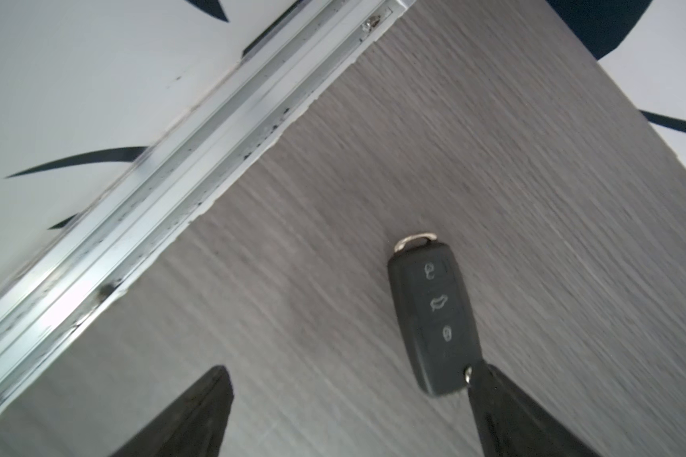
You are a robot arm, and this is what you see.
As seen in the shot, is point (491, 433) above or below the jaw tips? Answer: below
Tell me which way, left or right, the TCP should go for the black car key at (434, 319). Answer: right
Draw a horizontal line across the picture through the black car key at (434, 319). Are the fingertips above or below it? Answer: below
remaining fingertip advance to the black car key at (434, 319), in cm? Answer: 3.0 cm
